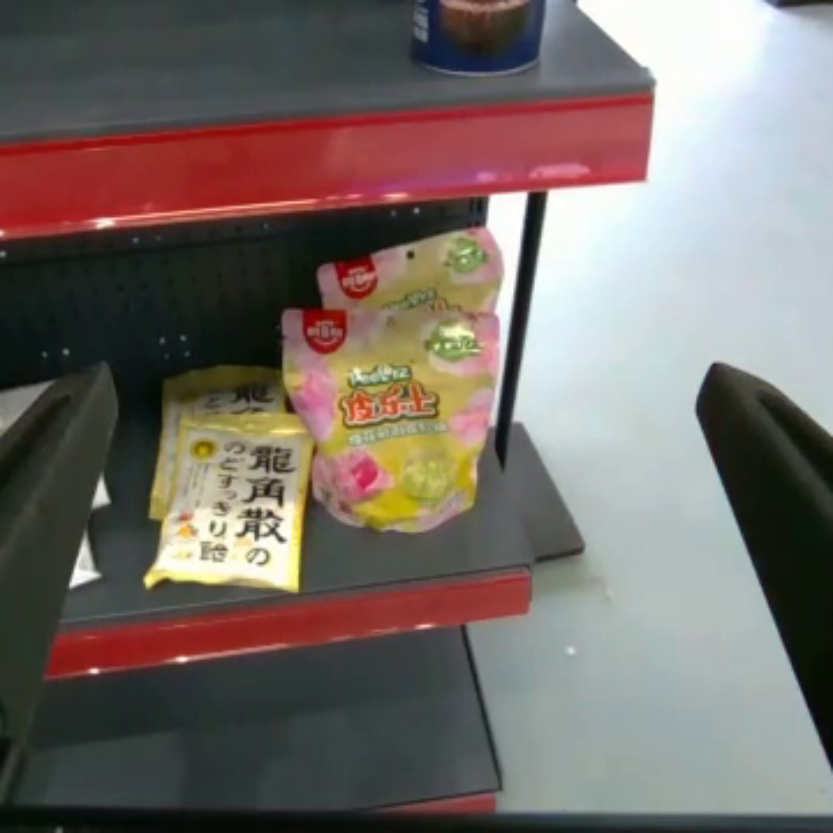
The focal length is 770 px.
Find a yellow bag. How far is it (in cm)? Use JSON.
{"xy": [232, 524], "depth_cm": 68.2}
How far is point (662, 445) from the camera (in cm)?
145.7
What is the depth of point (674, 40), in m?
2.56
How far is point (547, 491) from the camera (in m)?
1.36
